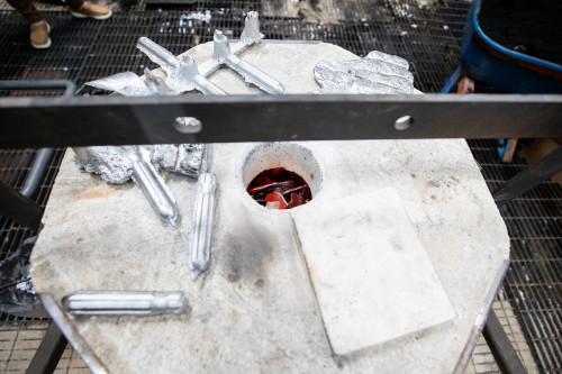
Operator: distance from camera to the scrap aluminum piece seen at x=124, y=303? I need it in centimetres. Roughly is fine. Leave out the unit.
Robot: 68
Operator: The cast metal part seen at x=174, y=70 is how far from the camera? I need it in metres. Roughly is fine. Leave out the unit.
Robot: 0.93
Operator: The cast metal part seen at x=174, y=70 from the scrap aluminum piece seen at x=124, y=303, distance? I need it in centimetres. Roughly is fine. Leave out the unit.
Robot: 51
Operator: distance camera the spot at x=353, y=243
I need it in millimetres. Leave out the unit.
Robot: 742
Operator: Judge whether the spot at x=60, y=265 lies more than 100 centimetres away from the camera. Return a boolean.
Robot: False
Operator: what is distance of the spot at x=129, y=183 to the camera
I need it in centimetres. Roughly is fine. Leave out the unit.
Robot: 82
